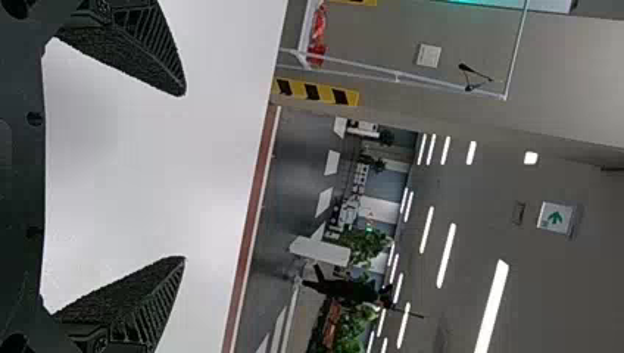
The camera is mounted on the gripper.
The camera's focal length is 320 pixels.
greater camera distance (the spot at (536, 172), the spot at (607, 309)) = The spot at (536, 172)
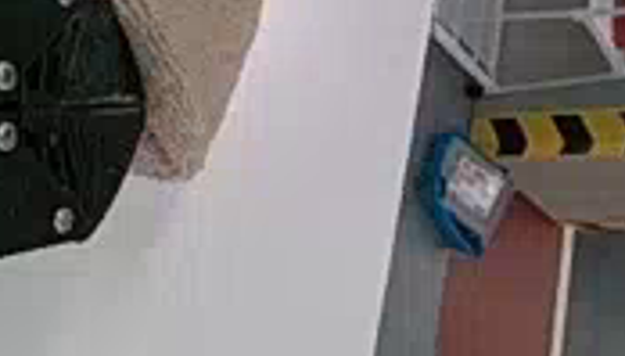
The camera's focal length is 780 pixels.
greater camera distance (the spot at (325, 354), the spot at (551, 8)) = The spot at (551, 8)
